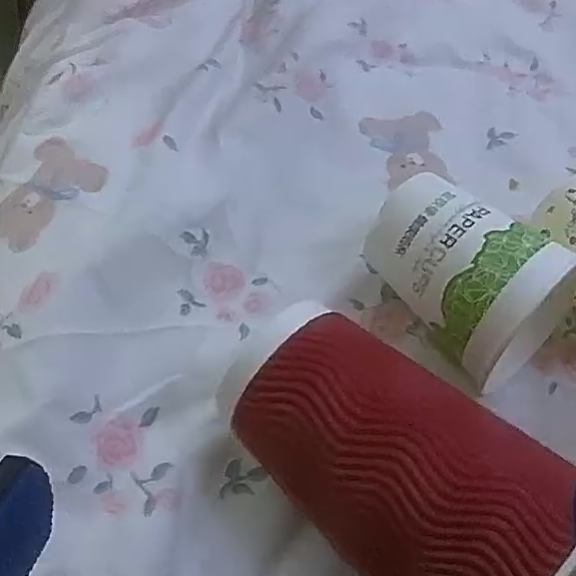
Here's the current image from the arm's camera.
Once the picture is rotated 180 degrees, which would have the larger top-origin y pixel value, the green-printed paper cup at 487,280 or the red ribbed cup at 448,506?
1. the red ribbed cup 2. the green-printed paper cup
-> 2
For someone being photographed and looking back at this camera, is the green-printed paper cup at 487,280 on their left or right?
1. left 2. right
-> 1
